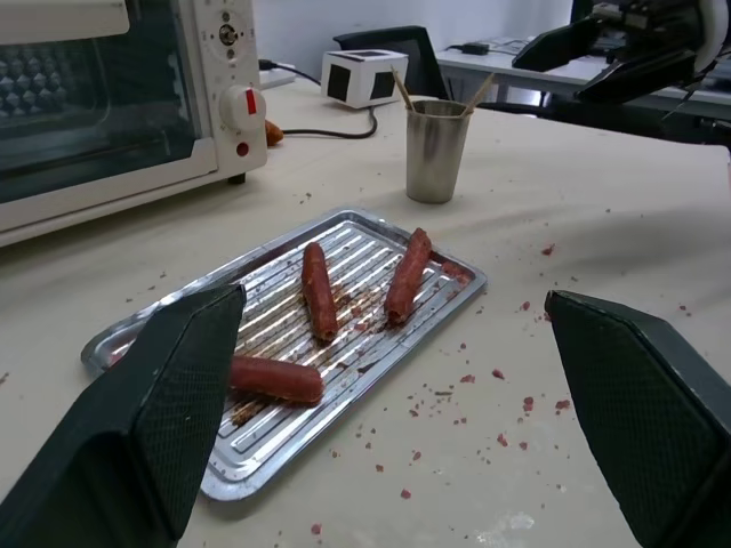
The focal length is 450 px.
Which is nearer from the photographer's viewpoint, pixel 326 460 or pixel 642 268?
pixel 326 460

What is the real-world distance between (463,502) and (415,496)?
21 mm

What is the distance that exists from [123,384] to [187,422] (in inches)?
0.52

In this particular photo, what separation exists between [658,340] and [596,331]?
1.3 cm

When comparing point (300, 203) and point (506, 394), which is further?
point (300, 203)

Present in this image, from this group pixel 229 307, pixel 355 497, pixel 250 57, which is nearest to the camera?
pixel 229 307

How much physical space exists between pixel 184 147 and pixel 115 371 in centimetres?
36.2

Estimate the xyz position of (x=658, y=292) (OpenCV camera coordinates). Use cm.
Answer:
(21.8, 1.1, 32.7)

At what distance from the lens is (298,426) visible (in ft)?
0.713

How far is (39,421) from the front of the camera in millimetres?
211

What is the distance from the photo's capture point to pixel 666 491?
6.5 centimetres

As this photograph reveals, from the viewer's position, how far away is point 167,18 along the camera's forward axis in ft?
1.105

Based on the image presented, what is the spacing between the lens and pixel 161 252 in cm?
34.2

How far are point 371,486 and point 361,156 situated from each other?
427 mm

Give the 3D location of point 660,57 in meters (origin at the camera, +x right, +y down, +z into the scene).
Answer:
(0.198, -0.147, 0.294)

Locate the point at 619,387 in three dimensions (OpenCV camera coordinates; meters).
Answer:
(0.044, 0.019, 0.075)

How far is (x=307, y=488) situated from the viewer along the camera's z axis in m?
0.194

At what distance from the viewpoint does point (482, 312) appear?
29.8 cm

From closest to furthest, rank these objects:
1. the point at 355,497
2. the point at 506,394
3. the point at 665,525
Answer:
1. the point at 665,525
2. the point at 355,497
3. the point at 506,394

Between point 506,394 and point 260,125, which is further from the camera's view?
point 260,125

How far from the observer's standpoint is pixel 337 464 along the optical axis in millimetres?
204

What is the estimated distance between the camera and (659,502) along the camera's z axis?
6.6 cm

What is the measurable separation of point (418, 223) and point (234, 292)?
1.071ft
